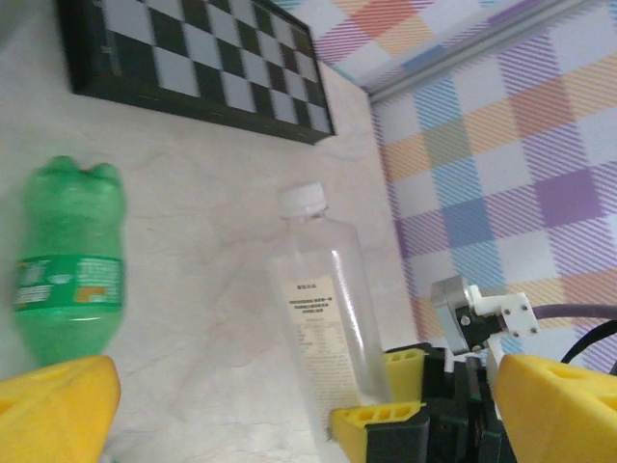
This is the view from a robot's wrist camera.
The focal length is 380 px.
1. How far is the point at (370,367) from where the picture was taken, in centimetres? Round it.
25 centimetres.
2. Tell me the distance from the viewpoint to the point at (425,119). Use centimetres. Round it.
82 centimetres.
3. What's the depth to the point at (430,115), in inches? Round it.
32 inches.
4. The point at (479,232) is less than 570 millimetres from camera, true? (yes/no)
No.
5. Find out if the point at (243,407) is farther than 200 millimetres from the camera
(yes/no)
Yes.
